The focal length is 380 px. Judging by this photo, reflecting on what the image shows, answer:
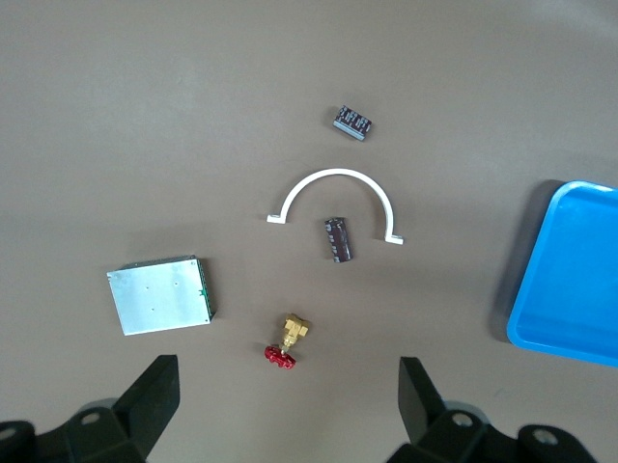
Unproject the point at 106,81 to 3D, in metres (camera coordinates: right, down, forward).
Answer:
(-0.281, -0.212, 0.508)

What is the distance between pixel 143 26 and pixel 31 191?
11.15 inches

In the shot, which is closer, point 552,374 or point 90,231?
point 90,231

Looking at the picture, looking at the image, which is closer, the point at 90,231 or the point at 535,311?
the point at 90,231

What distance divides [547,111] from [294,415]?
1.999 ft

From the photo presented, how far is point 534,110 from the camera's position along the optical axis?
1.746ft

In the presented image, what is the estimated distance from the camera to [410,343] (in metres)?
0.599

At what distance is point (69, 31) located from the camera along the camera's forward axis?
1.623 feet

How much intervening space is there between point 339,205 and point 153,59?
0.326m

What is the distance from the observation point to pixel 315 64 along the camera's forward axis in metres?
0.512

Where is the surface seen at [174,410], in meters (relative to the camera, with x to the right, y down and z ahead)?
(-0.054, 0.069, 0.146)

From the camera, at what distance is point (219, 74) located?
0.511 meters

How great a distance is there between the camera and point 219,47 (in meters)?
0.504

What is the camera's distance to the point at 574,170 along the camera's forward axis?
1.806 ft

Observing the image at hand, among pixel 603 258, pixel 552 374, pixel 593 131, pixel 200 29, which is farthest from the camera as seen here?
pixel 552 374

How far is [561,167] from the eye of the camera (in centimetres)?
54.9

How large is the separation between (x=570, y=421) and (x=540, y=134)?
488 millimetres

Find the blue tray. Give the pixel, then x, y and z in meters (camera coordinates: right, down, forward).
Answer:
(526,289), at (0.318, 0.080, 0.550)
